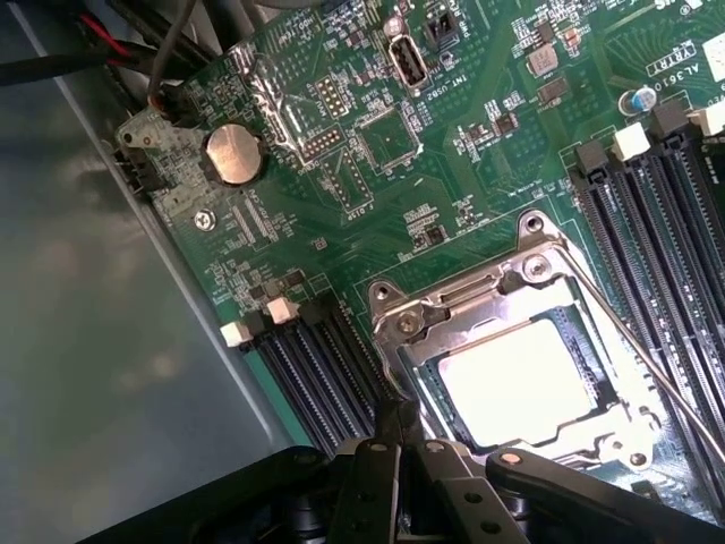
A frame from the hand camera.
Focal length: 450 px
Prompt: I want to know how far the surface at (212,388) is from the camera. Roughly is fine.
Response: Approximately 16 cm.

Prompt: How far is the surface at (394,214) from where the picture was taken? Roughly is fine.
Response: Approximately 15 cm.

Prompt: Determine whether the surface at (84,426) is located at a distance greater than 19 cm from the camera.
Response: No.

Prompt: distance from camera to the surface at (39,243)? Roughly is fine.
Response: Approximately 12 cm.

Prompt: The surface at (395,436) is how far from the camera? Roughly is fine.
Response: Approximately 12 cm.

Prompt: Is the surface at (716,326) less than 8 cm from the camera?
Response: No.

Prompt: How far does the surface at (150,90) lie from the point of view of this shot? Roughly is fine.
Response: Approximately 13 cm.

